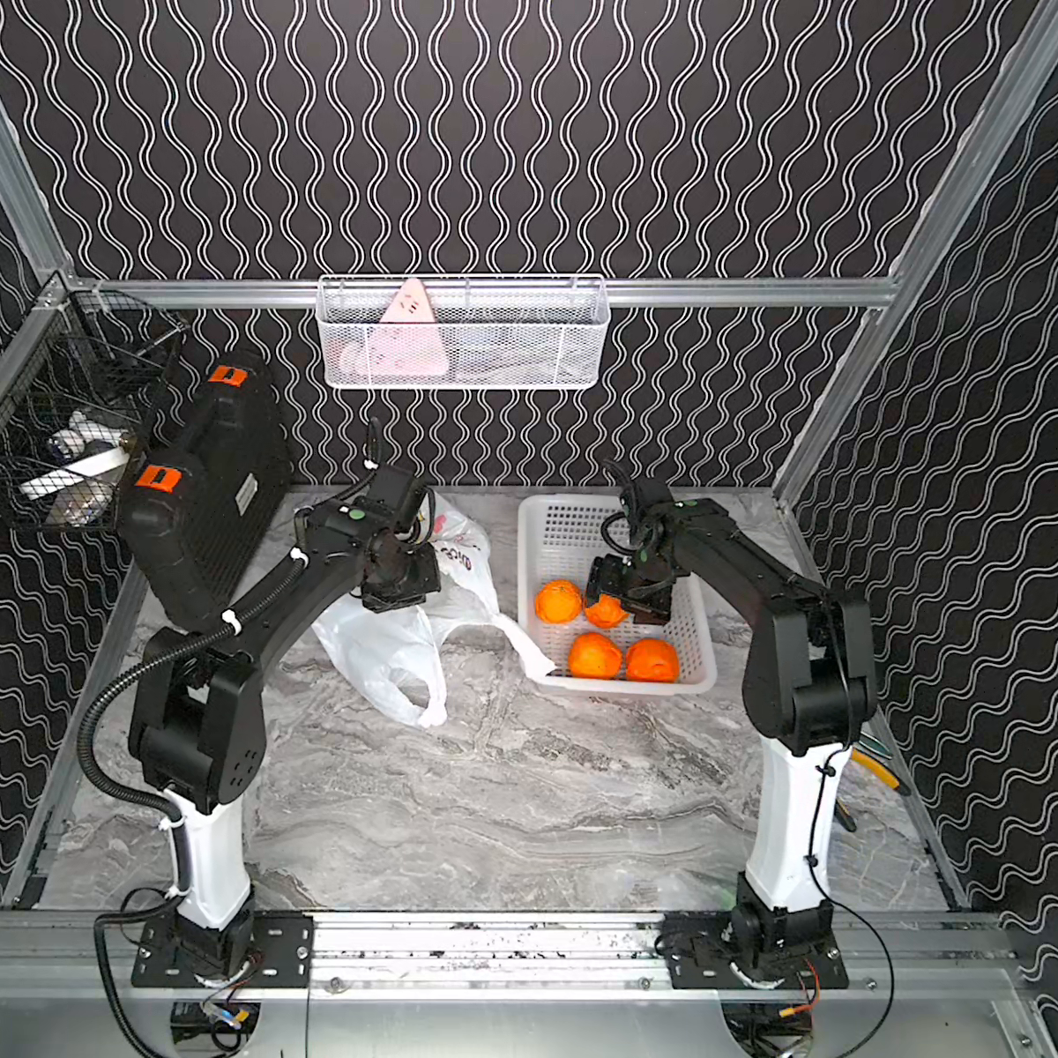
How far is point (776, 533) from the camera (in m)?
1.175
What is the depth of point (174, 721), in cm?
52.2
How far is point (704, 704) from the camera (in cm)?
96.0
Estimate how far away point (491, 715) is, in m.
0.951
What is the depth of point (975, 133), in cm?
79.6
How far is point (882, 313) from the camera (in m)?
0.960
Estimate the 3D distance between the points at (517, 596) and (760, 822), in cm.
41.8
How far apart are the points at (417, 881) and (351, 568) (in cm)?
43.7
